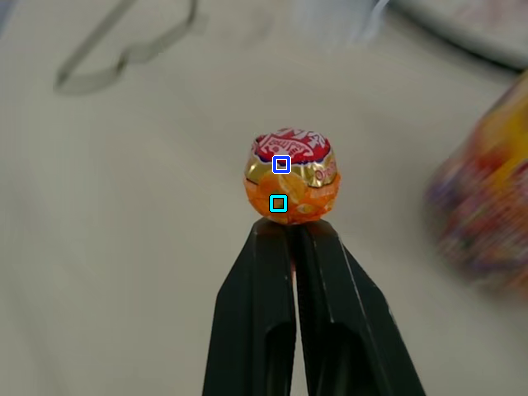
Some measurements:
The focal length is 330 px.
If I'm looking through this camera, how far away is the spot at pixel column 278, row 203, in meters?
0.084
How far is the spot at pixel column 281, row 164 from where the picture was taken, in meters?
0.084
